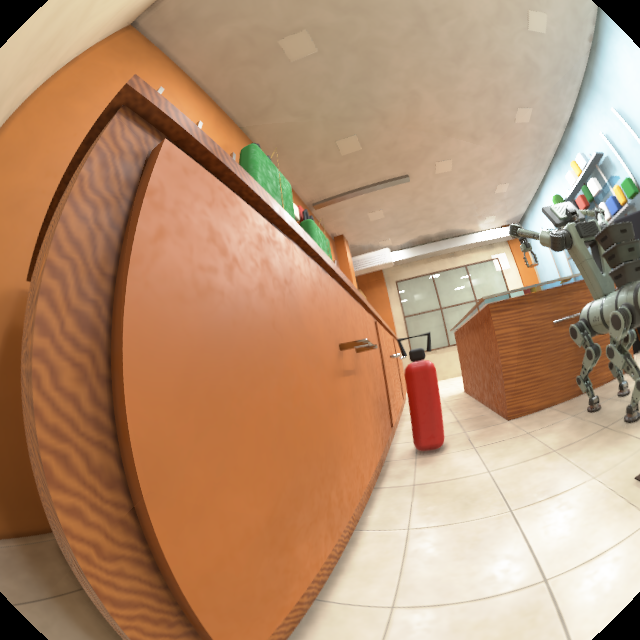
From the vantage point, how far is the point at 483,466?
2.588 feet

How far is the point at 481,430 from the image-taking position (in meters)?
1.24

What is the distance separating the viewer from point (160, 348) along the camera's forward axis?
20.5 cm

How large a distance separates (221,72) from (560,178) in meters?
5.17

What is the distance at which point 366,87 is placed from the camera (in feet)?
5.96

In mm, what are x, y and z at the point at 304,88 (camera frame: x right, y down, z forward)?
(-157, -2339, 1794)

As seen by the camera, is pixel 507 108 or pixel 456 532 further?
pixel 507 108

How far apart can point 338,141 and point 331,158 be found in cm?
30.7

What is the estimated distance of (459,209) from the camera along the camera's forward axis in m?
4.19

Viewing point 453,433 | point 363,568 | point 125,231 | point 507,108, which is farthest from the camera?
point 507,108

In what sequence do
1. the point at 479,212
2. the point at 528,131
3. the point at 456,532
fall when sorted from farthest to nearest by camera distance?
the point at 479,212 → the point at 528,131 → the point at 456,532

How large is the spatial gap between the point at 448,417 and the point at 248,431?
2003mm

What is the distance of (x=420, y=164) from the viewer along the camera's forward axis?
303.0 centimetres

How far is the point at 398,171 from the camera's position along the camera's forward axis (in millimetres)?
3186

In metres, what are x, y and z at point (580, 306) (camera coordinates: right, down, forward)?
(1.824, -0.095, 1.093)

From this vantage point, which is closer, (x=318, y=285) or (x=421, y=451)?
(x=318, y=285)

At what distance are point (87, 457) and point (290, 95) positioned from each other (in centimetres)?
297.7

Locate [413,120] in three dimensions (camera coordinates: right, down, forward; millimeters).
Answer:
(1134, -2420, 2249)

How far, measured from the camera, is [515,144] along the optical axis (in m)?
2.35

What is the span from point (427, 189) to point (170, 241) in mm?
4445

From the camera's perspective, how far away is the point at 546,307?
47.85 inches

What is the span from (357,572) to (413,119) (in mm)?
3703

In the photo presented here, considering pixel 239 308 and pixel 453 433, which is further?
pixel 453 433
